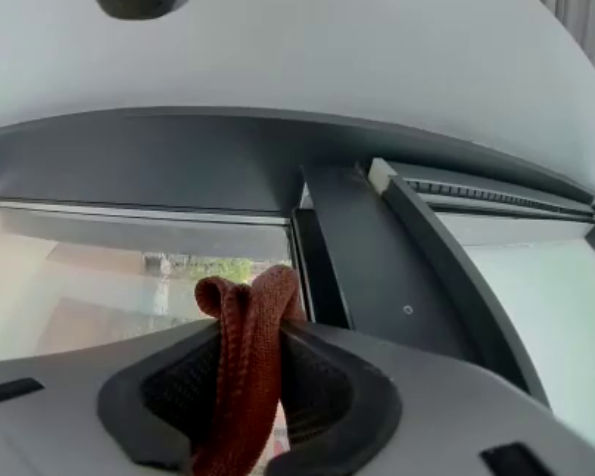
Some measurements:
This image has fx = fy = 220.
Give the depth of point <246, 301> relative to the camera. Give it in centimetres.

10.8 centimeters

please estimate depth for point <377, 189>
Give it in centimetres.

21.0 centimeters

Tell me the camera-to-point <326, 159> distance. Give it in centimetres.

22.3 centimeters

